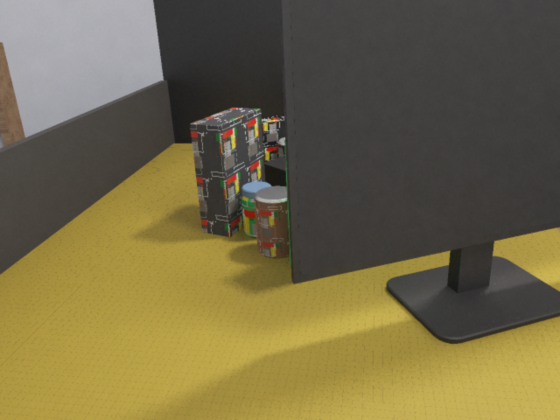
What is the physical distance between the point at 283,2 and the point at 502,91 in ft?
1.00

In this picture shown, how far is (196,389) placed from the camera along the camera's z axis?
615 mm

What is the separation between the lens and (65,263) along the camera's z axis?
3.053 feet

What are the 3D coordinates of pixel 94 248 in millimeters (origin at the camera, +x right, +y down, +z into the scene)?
(-350, 72, 985)

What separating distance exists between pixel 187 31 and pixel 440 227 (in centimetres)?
113.8

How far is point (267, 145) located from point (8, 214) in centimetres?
57.5

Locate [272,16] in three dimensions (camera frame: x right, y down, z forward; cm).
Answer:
(-2.1, -55.6, 150.3)

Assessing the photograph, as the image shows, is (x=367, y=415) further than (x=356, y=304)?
No

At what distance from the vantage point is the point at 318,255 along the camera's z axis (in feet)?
2.13

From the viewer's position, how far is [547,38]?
0.64 meters

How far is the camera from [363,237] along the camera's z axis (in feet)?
2.17

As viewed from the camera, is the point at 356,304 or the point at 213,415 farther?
the point at 356,304

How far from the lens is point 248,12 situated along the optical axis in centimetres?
151.0

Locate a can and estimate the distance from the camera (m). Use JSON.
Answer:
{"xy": [272, 221], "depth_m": 0.880}

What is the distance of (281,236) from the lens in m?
0.89

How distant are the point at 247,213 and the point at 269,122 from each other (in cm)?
33.4

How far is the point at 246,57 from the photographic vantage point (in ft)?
5.12

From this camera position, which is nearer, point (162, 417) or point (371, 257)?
point (162, 417)
